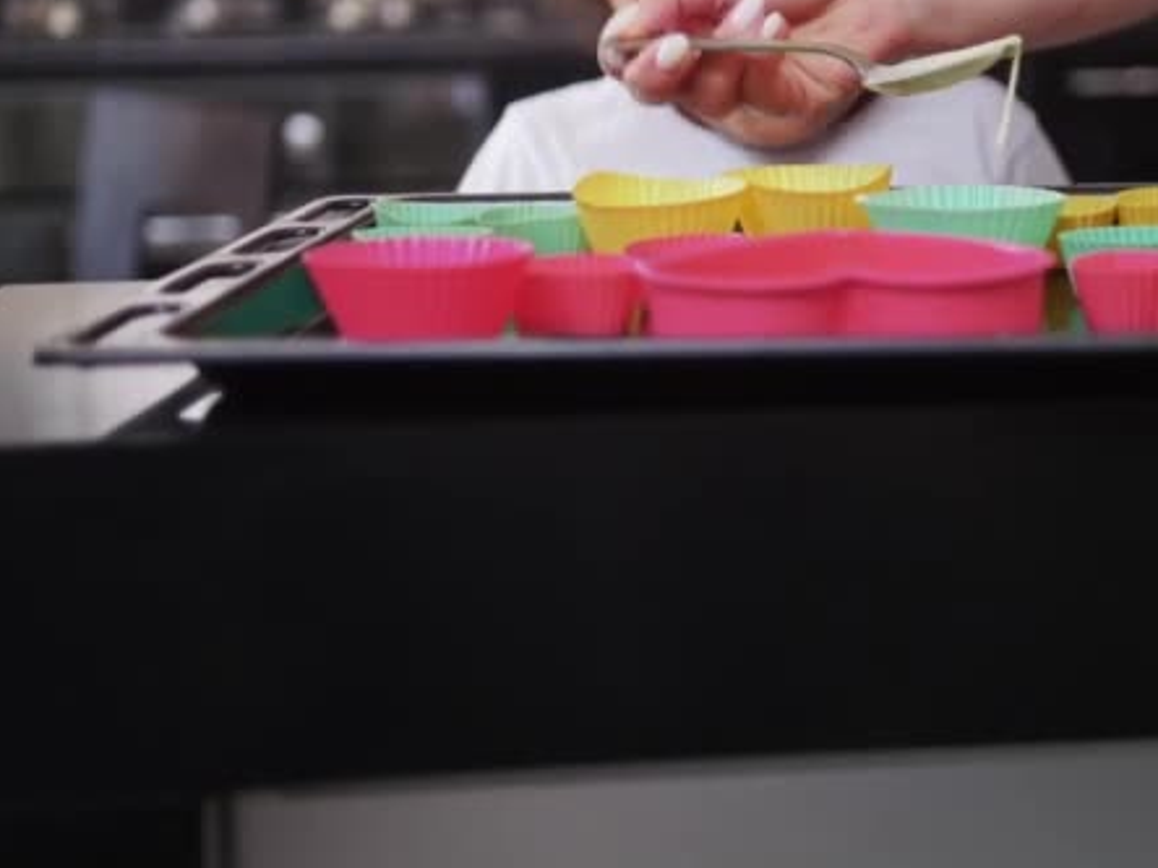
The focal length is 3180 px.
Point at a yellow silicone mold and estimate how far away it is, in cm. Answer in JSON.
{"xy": [655, 207], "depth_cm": 121.4}
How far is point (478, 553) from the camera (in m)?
1.034
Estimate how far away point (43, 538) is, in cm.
102.7
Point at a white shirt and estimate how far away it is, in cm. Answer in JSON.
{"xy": [700, 152], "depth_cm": 166.6}
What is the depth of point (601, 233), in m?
1.219
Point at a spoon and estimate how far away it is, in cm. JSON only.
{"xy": [888, 74], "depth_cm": 135.2}
